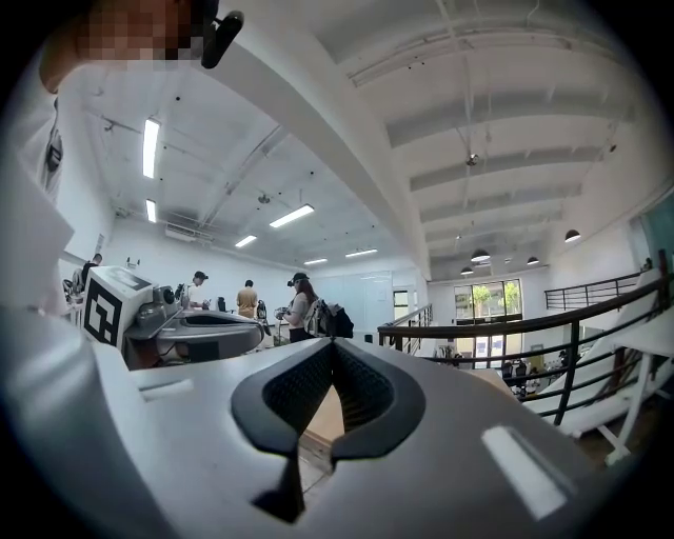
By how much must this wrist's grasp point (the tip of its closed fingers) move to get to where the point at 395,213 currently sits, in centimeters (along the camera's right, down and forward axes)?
(63.5, -62.1, 152.8)

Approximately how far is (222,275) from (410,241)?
18.661ft

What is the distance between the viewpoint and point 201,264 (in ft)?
13.97

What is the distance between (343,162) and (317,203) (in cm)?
308.0

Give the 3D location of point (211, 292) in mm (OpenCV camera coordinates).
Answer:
(-4158, 887, 4387)

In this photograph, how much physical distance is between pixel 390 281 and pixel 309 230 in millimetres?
3407

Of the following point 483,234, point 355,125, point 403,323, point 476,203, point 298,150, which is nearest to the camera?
point 355,125

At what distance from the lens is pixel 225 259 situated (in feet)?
16.20

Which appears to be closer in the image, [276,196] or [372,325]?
[276,196]

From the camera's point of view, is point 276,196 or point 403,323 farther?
point 276,196

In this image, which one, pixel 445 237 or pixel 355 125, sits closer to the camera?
pixel 355 125

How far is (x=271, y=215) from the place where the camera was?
427.6 centimetres

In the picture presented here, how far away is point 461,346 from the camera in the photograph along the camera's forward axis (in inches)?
219.08

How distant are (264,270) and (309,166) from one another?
4.59 m

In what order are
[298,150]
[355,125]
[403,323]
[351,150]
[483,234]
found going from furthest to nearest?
[483,234] > [298,150] > [403,323] > [355,125] > [351,150]

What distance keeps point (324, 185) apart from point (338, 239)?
303.2cm

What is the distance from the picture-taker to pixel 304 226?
508.4cm

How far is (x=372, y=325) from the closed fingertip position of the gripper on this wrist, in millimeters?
5923

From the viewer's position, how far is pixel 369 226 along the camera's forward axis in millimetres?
5121

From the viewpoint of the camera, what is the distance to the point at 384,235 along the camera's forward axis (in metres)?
5.59

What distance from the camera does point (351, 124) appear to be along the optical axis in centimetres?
98.7

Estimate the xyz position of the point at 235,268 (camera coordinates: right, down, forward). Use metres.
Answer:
(-3.695, 0.137, 5.170)

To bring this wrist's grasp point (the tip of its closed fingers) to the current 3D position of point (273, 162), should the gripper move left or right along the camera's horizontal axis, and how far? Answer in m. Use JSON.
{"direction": "left", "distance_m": 1.161}

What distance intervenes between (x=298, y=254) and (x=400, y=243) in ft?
16.59

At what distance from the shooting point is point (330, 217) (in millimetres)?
4560

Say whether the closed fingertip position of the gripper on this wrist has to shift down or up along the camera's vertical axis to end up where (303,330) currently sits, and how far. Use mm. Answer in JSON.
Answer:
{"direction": "down", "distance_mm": 700}

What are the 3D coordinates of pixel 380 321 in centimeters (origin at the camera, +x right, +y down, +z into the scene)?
(153.4, 202.2, 541.2)
